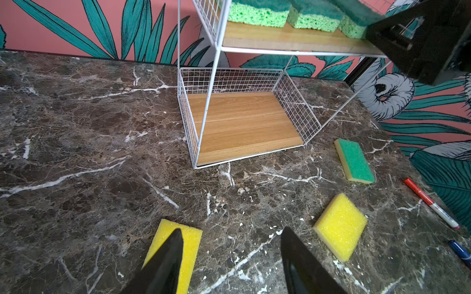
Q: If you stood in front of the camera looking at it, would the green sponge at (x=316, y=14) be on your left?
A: yes
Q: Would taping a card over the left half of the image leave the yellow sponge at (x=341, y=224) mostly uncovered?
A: yes
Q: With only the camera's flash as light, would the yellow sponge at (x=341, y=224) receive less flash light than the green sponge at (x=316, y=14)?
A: yes
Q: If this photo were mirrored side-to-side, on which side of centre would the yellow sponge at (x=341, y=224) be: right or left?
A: left
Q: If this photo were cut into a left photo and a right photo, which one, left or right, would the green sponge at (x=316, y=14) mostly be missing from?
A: left
